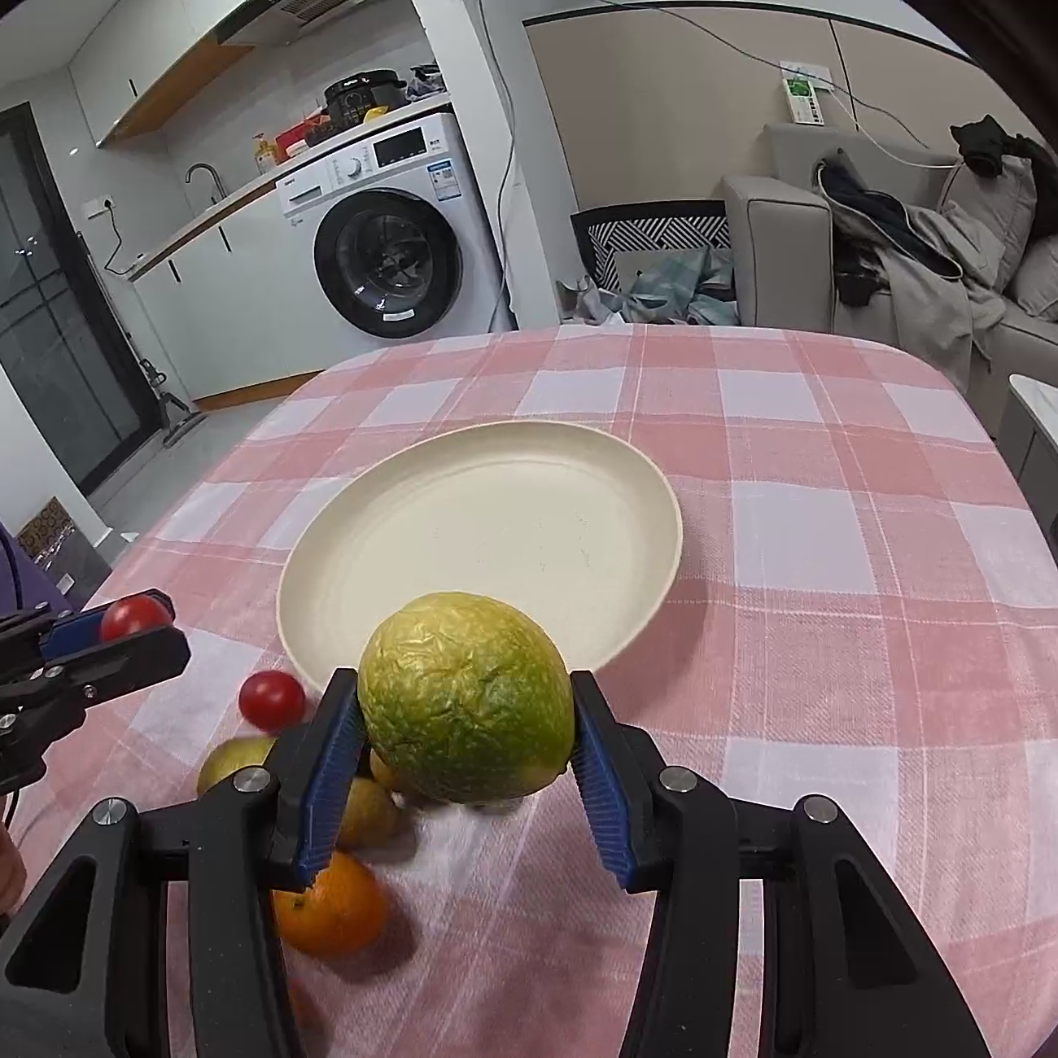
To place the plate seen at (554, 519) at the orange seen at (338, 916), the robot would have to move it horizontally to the left in the image.
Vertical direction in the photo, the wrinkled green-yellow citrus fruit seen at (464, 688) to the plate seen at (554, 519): up.
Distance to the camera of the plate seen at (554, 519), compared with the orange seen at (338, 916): farther.
